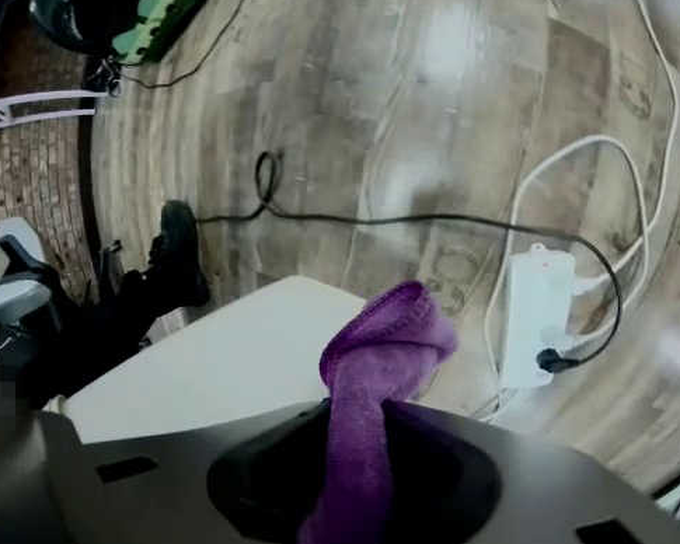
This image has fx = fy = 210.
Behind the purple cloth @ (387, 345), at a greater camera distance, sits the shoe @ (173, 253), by 0.332 m.
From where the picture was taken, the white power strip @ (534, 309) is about 0.206 m away.
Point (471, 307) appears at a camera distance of 0.270 m.
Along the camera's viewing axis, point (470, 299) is 0.269 m out.
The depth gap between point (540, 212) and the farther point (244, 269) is 0.240 m.
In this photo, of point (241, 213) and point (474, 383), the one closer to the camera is point (474, 383).
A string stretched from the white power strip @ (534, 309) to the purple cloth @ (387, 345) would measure 0.249 m.
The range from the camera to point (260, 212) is 0.379 m.
